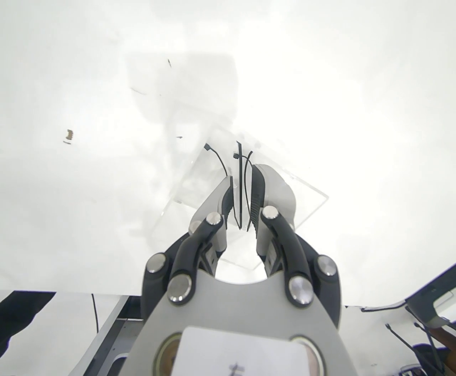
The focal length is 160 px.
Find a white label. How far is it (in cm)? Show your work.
Location: (206, 351)
Edges: (177, 351), (305, 351)
Size in the image = 305 - 177 = 128 px
Physical size: about 3.5 cm
Depth = focal length * physical size / size in the image = 160 * 3.5 / 128 = 4.4 cm
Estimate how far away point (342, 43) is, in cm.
10.4
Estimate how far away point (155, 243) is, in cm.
17.2
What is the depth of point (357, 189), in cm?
16.4
